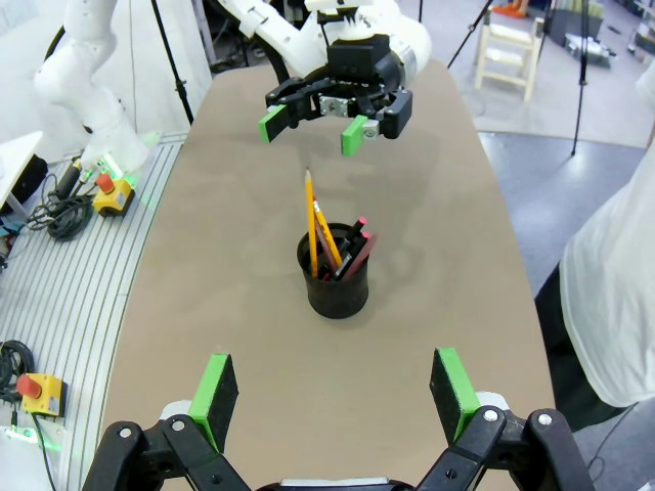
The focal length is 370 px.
The spot at pixel (195, 175) lies at roughly 662 mm from the camera.
From the viewpoint of this photo, the holder at (337, 289) is 418 mm away.
From the holder at (337, 289) to the spot at pixel (530, 441) it is 338 mm.
Measured from the camera, the spot at pixel (599, 94) is 2387 mm away.
Measured from the camera, the spot at pixel (278, 144) is 690 mm away.
The spot at pixel (530, 441) lies at roughly 83 mm from the camera.
The depth of the spot at pixel (641, 366) is 392 mm.
Between the spot at pixel (135, 333) and the spot at pixel (63, 123), the one more in the foreground is the spot at pixel (135, 333).
